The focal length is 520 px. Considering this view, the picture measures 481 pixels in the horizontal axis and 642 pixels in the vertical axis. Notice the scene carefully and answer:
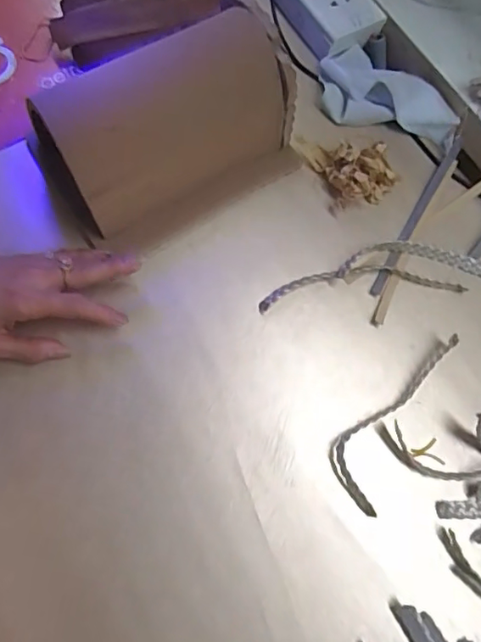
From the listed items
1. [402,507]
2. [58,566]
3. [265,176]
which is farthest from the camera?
[265,176]

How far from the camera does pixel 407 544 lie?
16.62 inches

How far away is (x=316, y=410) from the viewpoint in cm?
43.9

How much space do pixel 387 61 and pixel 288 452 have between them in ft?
1.319

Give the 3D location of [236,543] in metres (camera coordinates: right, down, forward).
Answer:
(-0.004, 0.158, 0.403)

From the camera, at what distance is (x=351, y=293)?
46.2 cm

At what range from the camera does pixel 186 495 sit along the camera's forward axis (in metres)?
0.408

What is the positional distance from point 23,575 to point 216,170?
346 millimetres

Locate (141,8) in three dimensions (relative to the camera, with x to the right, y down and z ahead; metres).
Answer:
(-0.098, -0.311, 0.475)

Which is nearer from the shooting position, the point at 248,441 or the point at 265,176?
the point at 248,441

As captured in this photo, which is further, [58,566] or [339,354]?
[339,354]

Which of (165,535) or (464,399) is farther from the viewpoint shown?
(464,399)

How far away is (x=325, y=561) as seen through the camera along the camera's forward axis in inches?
16.14

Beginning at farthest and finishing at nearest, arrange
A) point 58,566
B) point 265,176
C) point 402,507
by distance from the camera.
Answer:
point 265,176 > point 402,507 > point 58,566

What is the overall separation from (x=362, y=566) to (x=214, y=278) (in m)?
0.242

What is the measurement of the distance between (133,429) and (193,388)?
56 millimetres

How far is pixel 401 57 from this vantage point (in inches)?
20.12

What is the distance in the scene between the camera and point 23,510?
39.2 centimetres

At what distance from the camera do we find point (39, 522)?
15.43 inches

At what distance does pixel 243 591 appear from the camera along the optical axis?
0.397 metres

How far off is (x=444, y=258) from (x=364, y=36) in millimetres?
241

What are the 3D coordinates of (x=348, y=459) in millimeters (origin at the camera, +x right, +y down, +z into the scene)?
(80, 101, 414)

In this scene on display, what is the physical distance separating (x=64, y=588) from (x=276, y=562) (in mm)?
150
